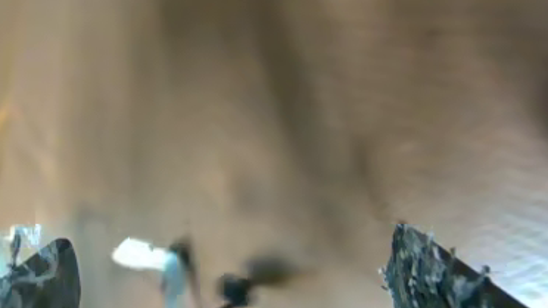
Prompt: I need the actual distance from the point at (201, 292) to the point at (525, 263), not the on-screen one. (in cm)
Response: The point at (201, 292) and the point at (525, 263) sit about 16.2 cm from each other.

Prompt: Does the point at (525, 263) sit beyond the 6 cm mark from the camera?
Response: yes

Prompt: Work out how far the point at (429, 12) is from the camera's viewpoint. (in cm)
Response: The camera sees the point at (429, 12) at a depth of 14.6 cm.

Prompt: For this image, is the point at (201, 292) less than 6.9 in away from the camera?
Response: no

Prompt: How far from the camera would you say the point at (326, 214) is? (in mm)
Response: Measured from the camera, the point at (326, 214) is 180 mm away.

